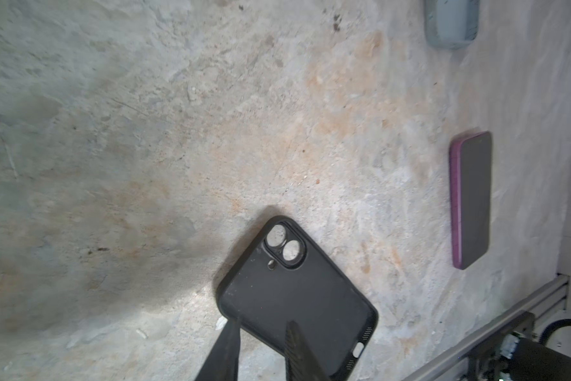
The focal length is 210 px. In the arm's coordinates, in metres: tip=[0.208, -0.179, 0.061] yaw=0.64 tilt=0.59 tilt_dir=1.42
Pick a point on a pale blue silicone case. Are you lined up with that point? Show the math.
Pale blue silicone case: pixel (450, 23)
Going straight down, the gripper lands at: (227, 285)
Gap right in the image ≈ 0.229 m
Gap up in the image ≈ 0.212 m
Image right, in the arm's axes = (cos(yaw), sin(yaw)) = (cos(0.64), sin(0.64)) = (0.802, 0.597)
Image up, in the arm's axes = (-sin(yaw), cos(yaw)) = (-0.597, 0.802)
Move = gap right * image right + gap up * image up = 0.229 * (0.802, 0.597) + 0.212 * (-0.597, 0.802) = (0.057, 0.307) m
New position = tip + move = (0.208, -0.179) + (0.057, 0.307) = (0.265, 0.128) m
Length of the move = sqrt(0.057^2 + 0.307^2) = 0.312 m
Lined up (within 0.02 m)? 0.312 >= 0.02, so no
